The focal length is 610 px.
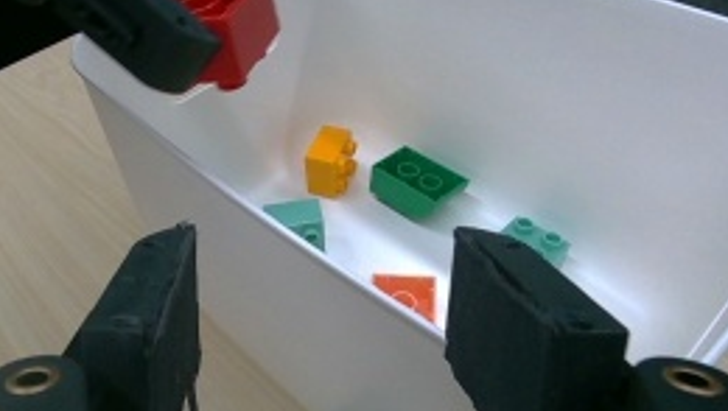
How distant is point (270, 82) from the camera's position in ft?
1.188

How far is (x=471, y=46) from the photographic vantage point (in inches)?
12.87

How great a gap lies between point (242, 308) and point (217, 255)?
3.2cm

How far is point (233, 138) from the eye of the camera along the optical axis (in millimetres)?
359

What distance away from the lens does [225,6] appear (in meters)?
0.173

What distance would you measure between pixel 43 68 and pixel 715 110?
0.491 meters

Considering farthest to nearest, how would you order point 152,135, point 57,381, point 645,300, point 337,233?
point 337,233 → point 645,300 → point 152,135 → point 57,381

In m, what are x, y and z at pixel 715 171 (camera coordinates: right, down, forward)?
(0.140, -0.013, 0.270)

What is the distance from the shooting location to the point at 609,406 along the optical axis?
0.073m

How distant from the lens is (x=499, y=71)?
32.4cm

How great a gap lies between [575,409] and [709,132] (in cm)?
23.0

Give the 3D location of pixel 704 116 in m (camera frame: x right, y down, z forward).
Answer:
(0.133, -0.035, 0.266)

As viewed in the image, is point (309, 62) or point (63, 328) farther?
point (309, 62)

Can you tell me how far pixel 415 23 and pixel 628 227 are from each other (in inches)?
5.91

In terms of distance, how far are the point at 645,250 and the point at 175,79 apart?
9.73 inches

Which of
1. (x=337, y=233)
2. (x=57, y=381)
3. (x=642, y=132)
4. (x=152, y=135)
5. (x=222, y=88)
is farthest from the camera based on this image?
(x=337, y=233)

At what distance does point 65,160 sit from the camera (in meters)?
0.419

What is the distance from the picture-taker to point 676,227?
29.3 cm

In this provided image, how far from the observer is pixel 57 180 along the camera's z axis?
0.404m

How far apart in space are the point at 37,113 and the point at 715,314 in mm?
462

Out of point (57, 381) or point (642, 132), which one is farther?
point (642, 132)

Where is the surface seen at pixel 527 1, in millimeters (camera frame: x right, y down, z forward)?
(73, -93, 294)
